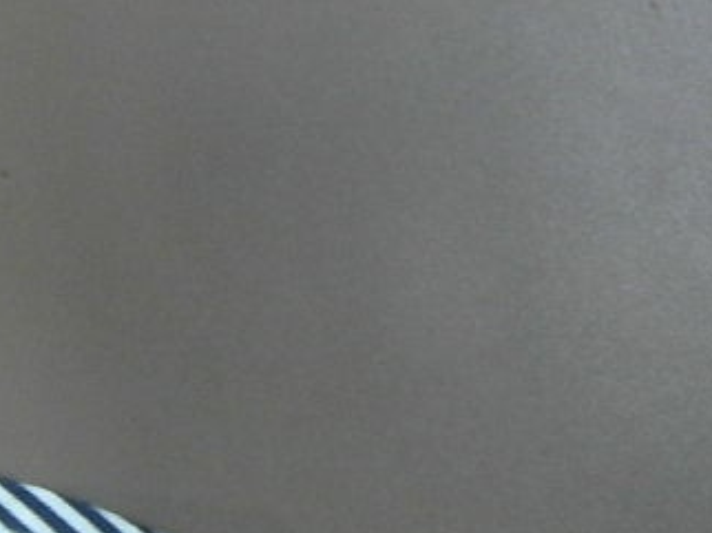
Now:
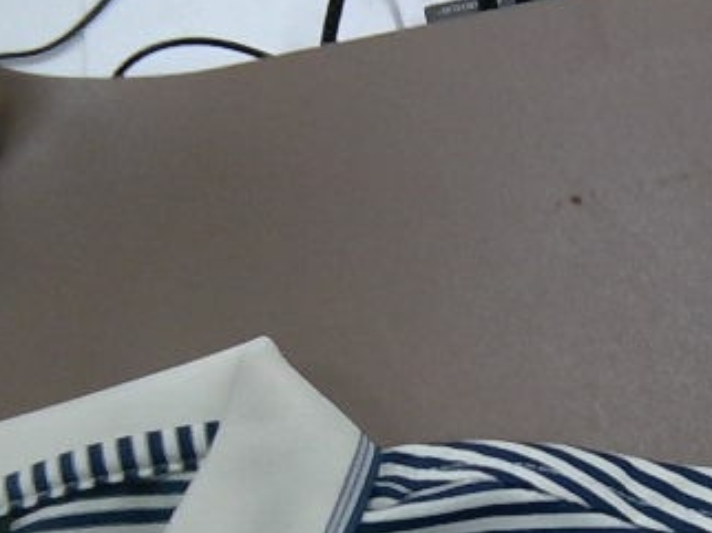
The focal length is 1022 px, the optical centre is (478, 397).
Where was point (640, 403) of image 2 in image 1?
[7, 404]
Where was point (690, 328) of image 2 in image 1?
[75, 319]
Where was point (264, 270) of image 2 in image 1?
out of view
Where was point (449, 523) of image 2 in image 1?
out of view
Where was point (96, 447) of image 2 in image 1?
out of view
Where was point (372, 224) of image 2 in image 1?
out of view
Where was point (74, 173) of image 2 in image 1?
out of view
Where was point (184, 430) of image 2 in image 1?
out of view
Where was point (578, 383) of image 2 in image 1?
out of view
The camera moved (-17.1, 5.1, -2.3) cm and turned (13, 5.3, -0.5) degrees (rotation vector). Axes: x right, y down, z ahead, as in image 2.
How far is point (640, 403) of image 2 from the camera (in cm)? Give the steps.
Same point in image 1: (7, 404)
Lens distortion: small
With the camera's turn undone = (7, 404) rotated by (-13, -5.3, 0.5) degrees = (-130, 642)
Disparity in x = -130 - 640 = -770 px
Pixels from centre = -130 - 478 = -608 px
Depth = (focal length · move right - pixels from centre · move ahead) / disparity = (1022 · (-17.1) - (-608) · (-2.3)) / (-770) = (-17476.2 - 1398.4) / (-770) = -18874.6 / (-770) = 24.5 cm
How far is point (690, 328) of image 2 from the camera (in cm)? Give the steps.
Same point in image 1: (75, 319)
Lens distortion: small
With the camera's turn undone = (75, 319) rotated by (-13, -5.3, 0.5) degrees = (-43, 550)
Disparity in x = -43 - 690 = -733 px
Pixels from centre = -43 - 478 = -521 px
Depth = (focal length · move right - pixels from centre · move ahead) / disparity = (1022 · (-17.1) - (-521) · (-2.3)) / (-733) = (-17476.2 - 1198.3) / (-733) = -18674.5 / (-733) = 25.5 cm
